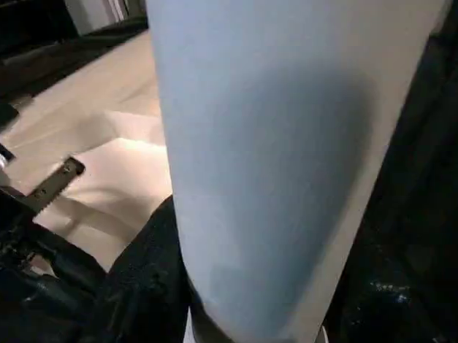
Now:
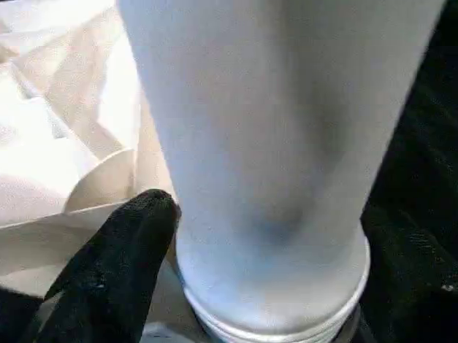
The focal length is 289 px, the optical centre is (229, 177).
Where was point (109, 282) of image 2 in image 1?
on the gripper
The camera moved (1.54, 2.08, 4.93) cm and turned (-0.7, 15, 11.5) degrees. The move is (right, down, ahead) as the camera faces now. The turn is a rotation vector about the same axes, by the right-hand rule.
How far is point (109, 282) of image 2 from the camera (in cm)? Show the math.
Same point in image 1: it moves with the camera, so can't triangulate
Estimated depth ≈ 6.2 cm
